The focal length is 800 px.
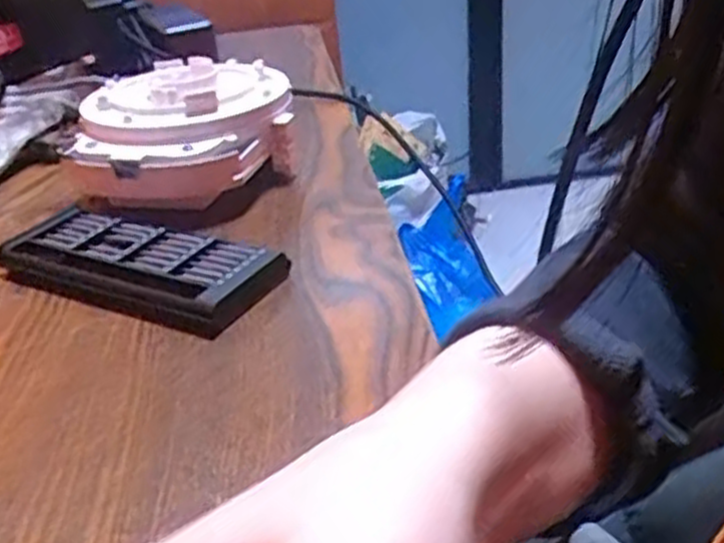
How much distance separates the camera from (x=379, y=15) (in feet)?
5.834

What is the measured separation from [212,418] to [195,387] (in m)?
0.024

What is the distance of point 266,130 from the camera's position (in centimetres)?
50.2

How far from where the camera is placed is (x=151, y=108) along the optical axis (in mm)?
495

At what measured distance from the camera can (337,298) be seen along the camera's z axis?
0.397 metres

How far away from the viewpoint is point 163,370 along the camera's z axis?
0.354m

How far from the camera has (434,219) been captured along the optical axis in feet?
4.514

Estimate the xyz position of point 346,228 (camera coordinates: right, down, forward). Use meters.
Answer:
(-0.009, -0.024, 0.460)

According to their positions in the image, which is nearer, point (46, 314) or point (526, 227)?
point (46, 314)

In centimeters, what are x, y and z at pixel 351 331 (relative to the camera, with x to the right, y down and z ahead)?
(-0.5, 2.7, 37.1)

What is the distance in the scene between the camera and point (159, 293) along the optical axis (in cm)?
39.2

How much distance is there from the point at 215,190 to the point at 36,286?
12.1 centimetres

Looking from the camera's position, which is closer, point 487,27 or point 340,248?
point 340,248

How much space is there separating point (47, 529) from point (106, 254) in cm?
18.5

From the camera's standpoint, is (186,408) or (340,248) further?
(340,248)

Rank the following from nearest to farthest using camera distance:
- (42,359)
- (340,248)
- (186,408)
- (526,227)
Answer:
(186,408) < (42,359) < (340,248) < (526,227)

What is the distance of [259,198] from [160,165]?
0.069 meters

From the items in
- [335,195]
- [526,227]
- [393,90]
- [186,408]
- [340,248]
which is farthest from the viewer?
[526,227]

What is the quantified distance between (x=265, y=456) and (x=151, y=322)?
0.376 feet

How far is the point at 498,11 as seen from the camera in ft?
6.037

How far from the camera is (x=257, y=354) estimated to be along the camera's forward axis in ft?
1.182

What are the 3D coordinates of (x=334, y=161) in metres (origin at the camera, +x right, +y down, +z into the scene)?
(-0.019, -0.076, 0.554)

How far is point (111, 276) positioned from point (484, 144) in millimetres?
1596
